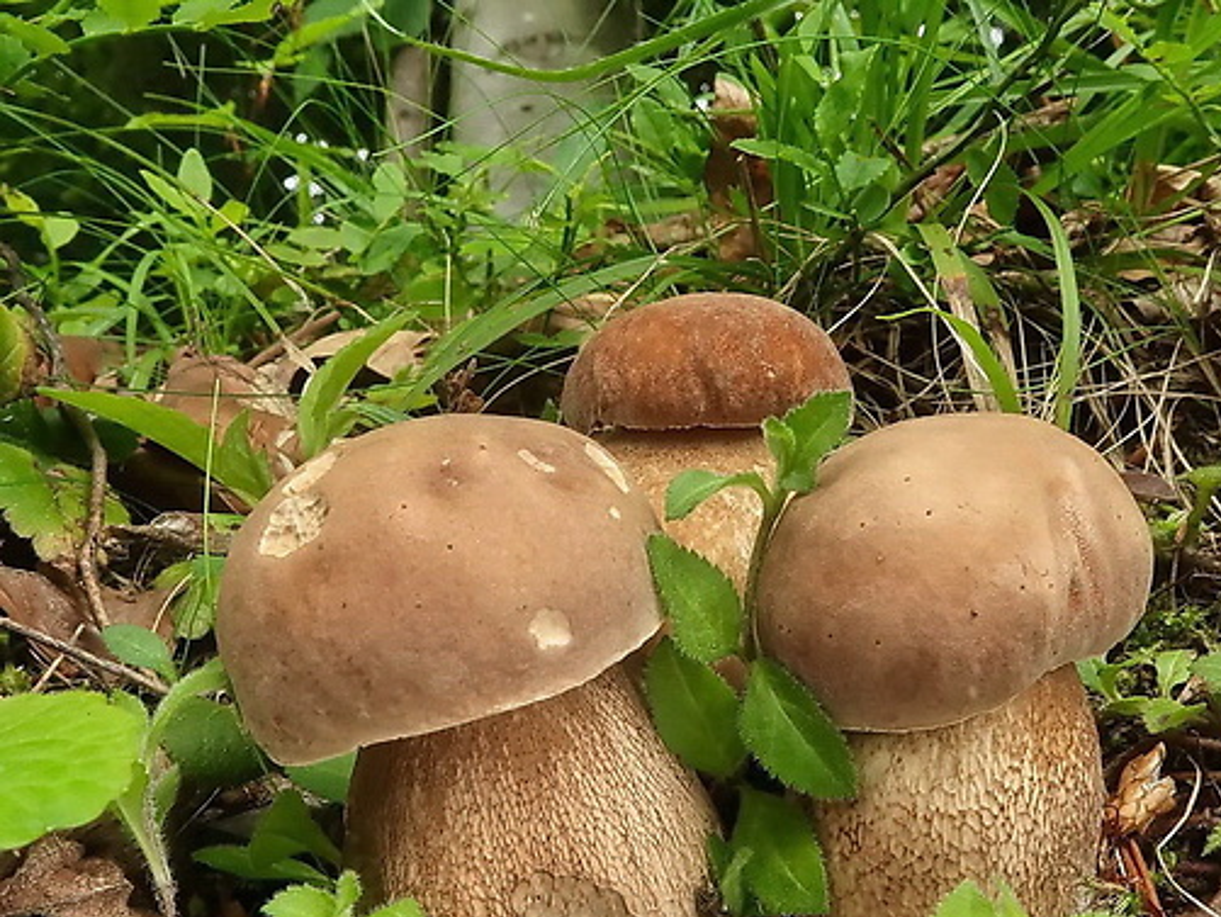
Give the true size of the brown mushroom cap at (431, 582) along its longest axis. [millimetres]
76 mm
What's the z-distance of the brown mushroom cap at (431, 582) from the camera, in millimetres?
303 mm
Can you estimate how far the mushroom at (487, 713) is from the brown mushroom cap at (431, 582), in millimetres?
24 mm
